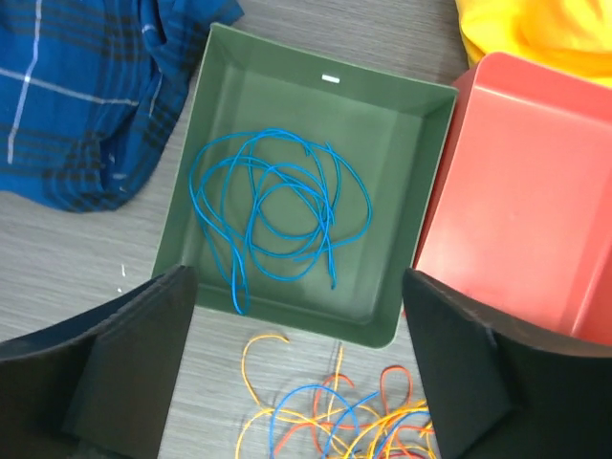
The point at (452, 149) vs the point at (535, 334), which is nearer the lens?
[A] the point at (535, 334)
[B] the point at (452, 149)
[A]

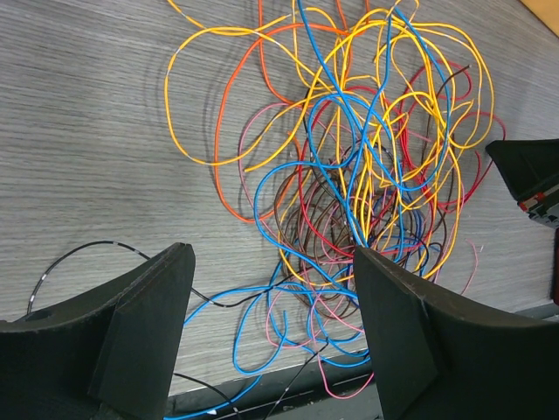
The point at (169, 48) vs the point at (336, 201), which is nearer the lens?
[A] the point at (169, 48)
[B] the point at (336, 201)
[A]

